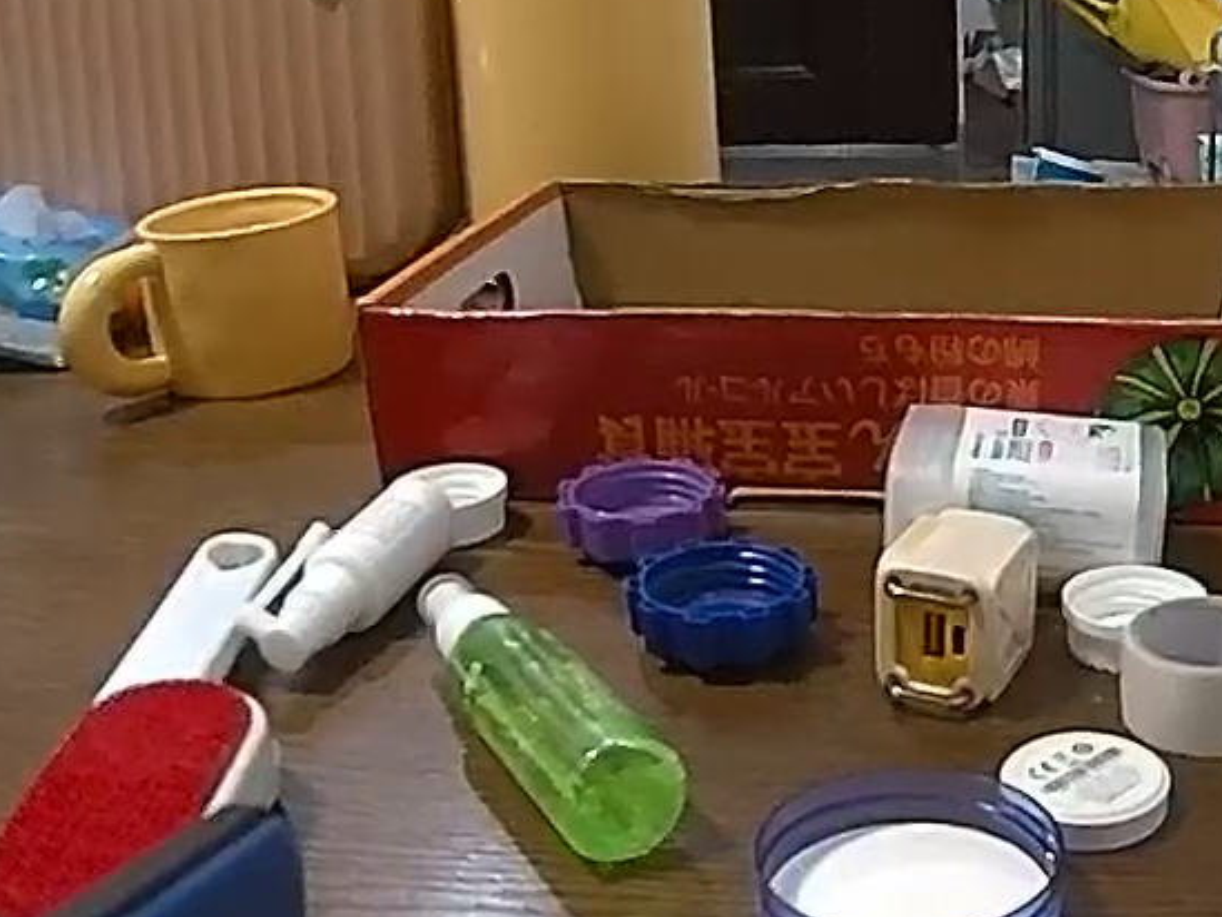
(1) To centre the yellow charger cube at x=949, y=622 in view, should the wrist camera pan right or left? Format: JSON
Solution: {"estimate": "right"}
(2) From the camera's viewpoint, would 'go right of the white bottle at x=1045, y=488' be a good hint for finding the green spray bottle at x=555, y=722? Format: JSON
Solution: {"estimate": "no"}
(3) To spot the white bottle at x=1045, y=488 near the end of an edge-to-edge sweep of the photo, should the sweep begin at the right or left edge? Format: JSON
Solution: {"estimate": "left"}
